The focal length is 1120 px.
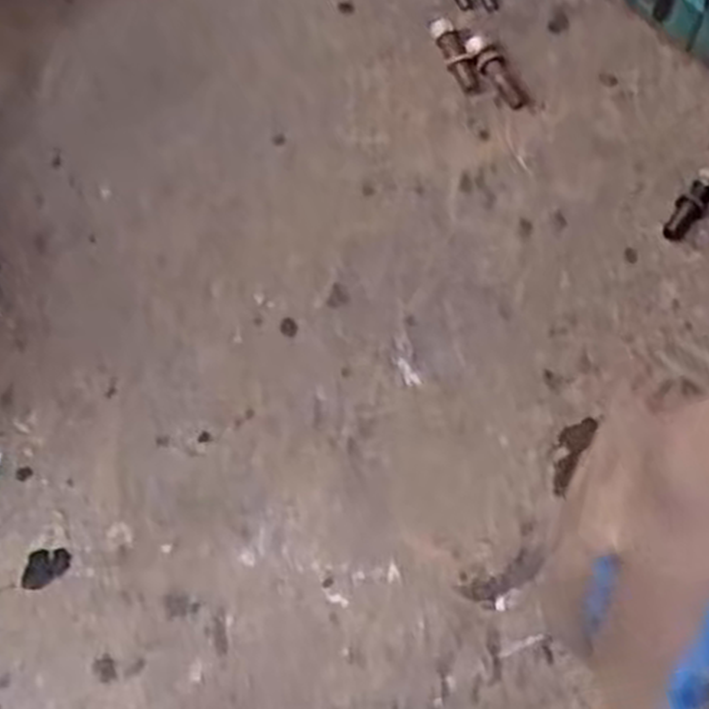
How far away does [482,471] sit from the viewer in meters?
0.434

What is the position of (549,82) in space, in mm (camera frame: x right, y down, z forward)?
(89, -123, 502)

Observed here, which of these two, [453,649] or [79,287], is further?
[79,287]

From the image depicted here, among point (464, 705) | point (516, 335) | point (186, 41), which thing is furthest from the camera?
point (186, 41)

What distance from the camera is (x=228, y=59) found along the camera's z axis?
0.513 m

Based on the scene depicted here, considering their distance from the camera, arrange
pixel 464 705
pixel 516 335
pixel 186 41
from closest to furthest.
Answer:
pixel 464 705 → pixel 516 335 → pixel 186 41

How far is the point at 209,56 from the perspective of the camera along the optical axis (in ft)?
1.675

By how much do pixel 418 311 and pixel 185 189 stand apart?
11.4 centimetres

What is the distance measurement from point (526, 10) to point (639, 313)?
15.9cm

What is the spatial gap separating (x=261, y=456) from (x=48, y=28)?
9.03 inches

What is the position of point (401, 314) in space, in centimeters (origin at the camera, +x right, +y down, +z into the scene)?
(1.9, -1.6, 46.0)

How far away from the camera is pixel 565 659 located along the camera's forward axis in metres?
0.408

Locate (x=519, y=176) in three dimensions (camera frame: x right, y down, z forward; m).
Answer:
(0.073, -0.079, 0.490)

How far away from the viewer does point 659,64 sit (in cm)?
51.2

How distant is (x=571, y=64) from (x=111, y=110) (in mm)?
208

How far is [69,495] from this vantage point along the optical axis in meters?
0.429

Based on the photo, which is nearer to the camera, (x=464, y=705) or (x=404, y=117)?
(x=464, y=705)

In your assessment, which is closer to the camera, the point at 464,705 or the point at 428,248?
the point at 464,705

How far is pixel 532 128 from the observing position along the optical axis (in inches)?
19.66

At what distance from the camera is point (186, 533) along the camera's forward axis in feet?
1.393

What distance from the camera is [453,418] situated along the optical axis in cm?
44.1

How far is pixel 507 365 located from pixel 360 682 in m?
0.135

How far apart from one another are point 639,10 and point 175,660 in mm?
353
